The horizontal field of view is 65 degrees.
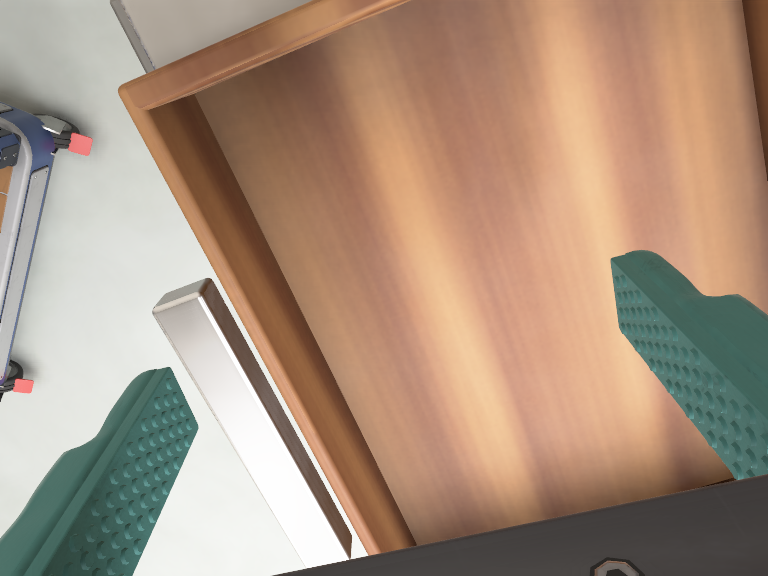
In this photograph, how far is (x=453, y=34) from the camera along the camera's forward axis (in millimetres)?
190

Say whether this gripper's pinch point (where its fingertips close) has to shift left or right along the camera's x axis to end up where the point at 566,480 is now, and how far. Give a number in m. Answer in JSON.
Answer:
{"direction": "right", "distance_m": 0.076}

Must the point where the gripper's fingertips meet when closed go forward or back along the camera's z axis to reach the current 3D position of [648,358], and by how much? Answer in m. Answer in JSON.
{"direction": "back", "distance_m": 0.020}

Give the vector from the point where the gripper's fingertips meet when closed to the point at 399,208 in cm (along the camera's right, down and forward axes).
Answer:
(0.3, -4.3, 6.0)

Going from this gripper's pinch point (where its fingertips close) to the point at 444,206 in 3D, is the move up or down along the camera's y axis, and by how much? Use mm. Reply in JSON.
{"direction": "up", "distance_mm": 43}

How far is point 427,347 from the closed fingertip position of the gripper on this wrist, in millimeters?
84

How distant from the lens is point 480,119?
200mm

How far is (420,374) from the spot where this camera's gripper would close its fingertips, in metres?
0.090

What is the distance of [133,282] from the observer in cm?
112.8

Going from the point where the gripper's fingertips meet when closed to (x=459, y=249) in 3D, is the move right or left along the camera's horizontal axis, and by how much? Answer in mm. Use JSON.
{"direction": "right", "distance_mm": 25}

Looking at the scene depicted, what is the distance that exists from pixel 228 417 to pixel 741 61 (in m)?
0.202

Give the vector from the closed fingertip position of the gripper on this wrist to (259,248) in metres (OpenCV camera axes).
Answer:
(-0.044, -0.028, 0.054)

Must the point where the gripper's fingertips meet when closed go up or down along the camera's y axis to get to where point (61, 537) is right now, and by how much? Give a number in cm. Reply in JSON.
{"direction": "down", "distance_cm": 2.7}

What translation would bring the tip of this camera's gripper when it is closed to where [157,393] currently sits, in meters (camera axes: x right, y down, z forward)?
(-0.056, 0.010, -0.008)

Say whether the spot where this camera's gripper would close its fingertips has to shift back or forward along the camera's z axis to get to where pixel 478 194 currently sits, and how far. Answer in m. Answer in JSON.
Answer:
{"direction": "forward", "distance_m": 0.058}

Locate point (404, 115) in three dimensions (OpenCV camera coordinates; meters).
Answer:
(0.007, -0.057, 0.200)

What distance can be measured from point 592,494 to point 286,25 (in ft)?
0.734

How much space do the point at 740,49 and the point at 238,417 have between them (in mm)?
200

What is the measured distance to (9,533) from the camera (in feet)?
0.348

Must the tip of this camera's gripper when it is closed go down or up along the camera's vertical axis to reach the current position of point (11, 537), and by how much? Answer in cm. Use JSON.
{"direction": "down", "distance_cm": 2.8}
